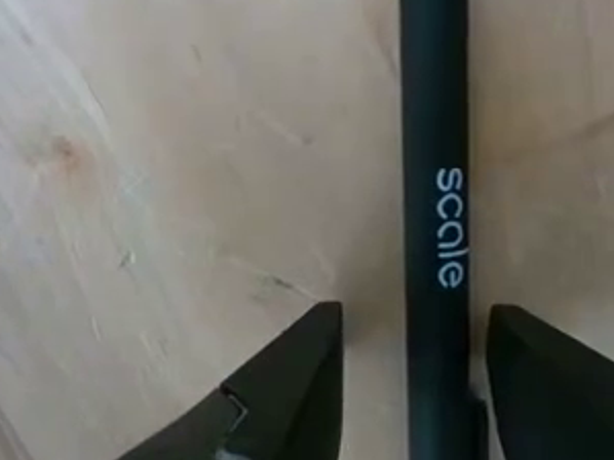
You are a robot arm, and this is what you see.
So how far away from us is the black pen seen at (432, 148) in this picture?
101 mm
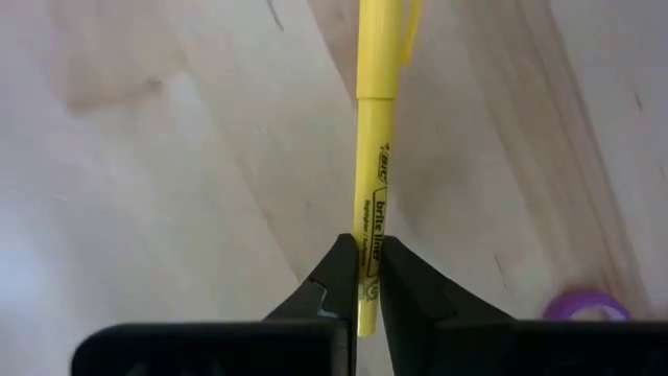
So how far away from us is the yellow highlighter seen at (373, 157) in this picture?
94 mm
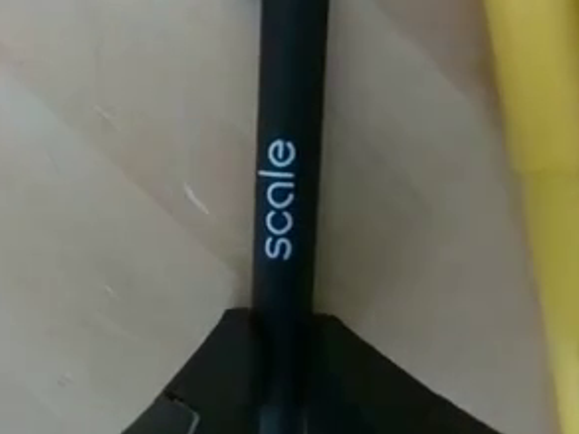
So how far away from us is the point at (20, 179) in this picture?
103 mm
